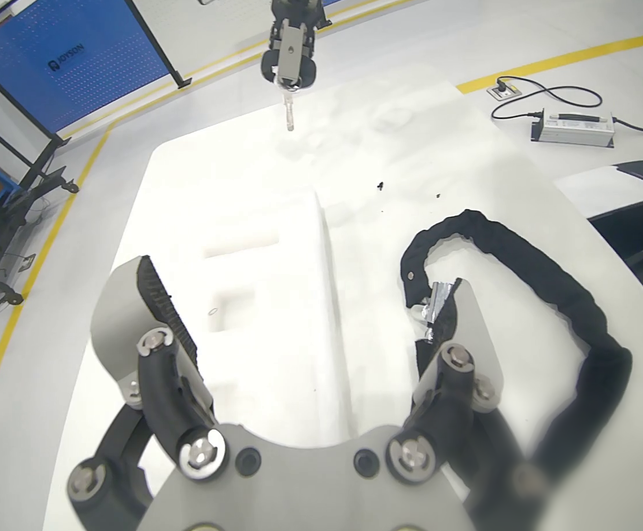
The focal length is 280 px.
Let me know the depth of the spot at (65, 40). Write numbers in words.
Two hundred nine centimetres.
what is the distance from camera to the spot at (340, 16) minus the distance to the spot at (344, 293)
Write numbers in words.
Two hundred fifteen centimetres.
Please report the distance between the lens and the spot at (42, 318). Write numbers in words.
One hundred thirty centimetres.
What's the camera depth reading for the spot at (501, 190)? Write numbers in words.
Thirty-three centimetres.
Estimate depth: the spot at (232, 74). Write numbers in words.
Two hundred forty-two centimetres.
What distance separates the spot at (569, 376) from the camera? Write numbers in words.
Twenty-one centimetres.
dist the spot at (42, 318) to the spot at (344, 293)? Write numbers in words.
One hundred eighty centimetres.
